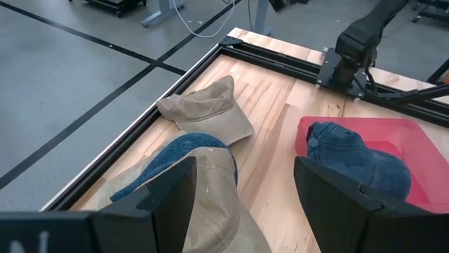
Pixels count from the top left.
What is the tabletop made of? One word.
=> Wood
How far are you from the dark blue hat at [358, 158]? Measure from the fingertips.
=> 35.1 cm
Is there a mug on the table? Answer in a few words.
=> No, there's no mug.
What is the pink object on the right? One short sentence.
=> It is a pink plastic bin.
